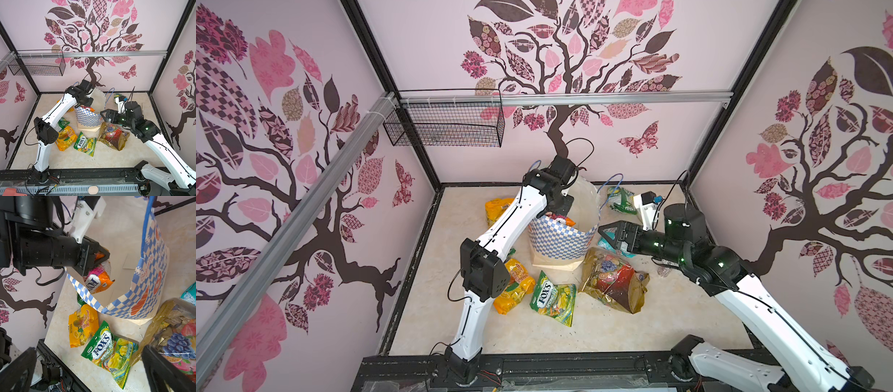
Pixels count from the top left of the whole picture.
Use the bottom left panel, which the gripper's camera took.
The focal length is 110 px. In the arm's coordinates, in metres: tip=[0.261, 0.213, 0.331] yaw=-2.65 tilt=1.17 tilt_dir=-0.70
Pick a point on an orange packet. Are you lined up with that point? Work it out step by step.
Orange packet: pixel (97, 282)
Where the gripper would land if lowered vertically: (168, 360)
Offset right in the image ≈ -0.063 m
Offset up in the image ≈ 0.155 m
Image right, in the arm's axes = (cos(yaw), sin(yaw)) = (cos(-2.65), sin(-2.65)) = (-0.882, -0.472)
Image up, in the arm's axes = (-sin(yaw), cos(yaw)) = (0.472, -0.882)
Move = offset right * image right + offset up * image up = -0.063 * (-0.882, -0.472) + 0.155 * (0.472, -0.882) = (0.129, -0.107) m
Target = tip + move = (0.261, 0.213) + (0.129, -0.107) = (0.390, 0.106) m
Distance to move = sqrt(0.129^2 + (-0.107)^2) = 0.168 m
Lined up (within 0.02 m)? 0.168 >= 0.02, so no
